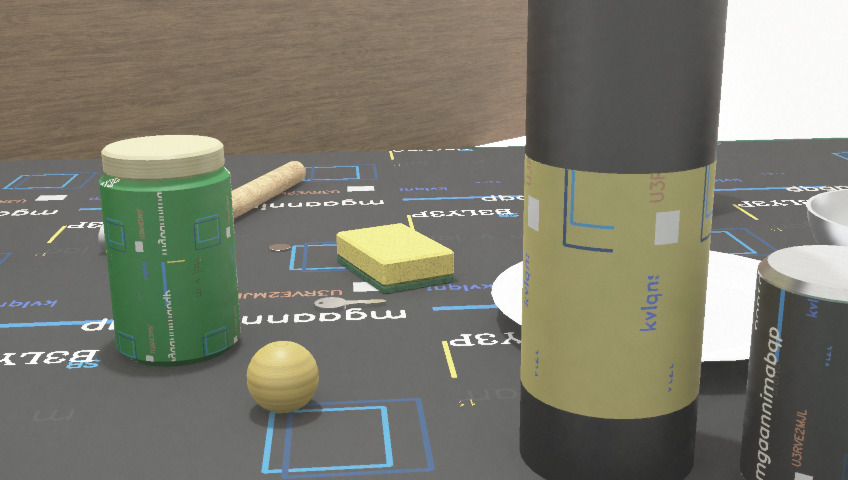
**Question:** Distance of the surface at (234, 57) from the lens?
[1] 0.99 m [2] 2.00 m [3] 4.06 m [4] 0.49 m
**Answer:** [3] 4.06 m

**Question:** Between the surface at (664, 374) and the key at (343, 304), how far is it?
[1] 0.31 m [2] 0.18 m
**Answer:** [1] 0.31 m

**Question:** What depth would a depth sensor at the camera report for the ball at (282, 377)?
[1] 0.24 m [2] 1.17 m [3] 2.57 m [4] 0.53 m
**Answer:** [4] 0.53 m

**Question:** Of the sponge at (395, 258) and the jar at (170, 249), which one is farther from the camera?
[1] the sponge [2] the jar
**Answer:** [1] the sponge

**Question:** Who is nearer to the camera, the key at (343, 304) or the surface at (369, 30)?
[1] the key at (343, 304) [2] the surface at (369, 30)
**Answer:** [1] the key at (343, 304)

